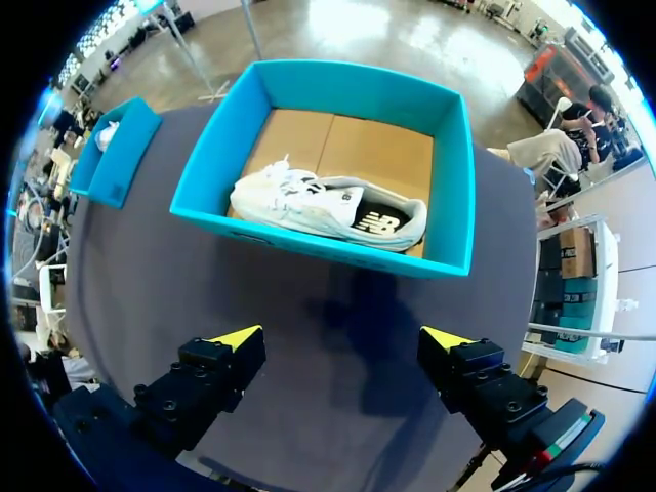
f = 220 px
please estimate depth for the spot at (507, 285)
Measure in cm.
34.7
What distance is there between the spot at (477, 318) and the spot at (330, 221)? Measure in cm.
32.6
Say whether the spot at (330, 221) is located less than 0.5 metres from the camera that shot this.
Yes
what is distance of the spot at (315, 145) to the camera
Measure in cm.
36.9
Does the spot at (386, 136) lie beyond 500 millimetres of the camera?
No
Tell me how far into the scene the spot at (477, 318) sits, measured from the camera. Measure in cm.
33.8
